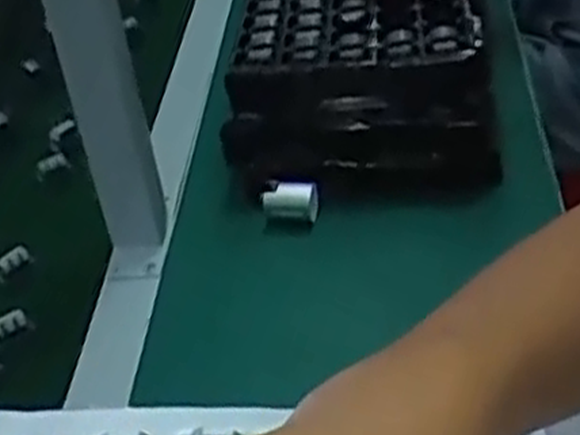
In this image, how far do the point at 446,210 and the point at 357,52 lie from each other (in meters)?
0.153

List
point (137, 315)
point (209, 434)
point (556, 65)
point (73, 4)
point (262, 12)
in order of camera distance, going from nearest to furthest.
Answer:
point (209, 434) → point (73, 4) → point (137, 315) → point (262, 12) → point (556, 65)

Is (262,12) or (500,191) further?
(262,12)

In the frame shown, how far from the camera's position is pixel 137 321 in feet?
2.375

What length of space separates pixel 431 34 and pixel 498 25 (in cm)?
39.6

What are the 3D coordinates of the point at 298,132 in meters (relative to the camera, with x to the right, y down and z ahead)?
(0.007, -0.068, 0.789)

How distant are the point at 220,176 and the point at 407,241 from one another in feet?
0.515

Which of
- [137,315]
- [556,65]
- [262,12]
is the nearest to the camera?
[137,315]

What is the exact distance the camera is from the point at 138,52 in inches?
43.03

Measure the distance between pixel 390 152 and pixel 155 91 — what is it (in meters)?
0.407

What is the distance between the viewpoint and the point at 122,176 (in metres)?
0.735

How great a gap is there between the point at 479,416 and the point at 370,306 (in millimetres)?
520

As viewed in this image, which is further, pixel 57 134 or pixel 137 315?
pixel 57 134

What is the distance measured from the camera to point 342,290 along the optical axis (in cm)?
78.9

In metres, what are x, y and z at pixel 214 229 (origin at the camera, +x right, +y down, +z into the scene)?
(-0.059, 0.009, 0.776)

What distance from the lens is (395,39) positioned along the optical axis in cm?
82.1

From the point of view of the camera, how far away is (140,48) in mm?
1092

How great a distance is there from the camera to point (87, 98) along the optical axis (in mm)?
696

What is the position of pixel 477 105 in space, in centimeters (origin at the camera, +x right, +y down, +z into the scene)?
(14.6, -8.8, 76.3)

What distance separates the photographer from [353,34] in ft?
2.778

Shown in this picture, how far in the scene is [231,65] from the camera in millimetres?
806

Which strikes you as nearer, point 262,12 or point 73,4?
point 73,4

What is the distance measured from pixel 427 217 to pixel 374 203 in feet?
0.154
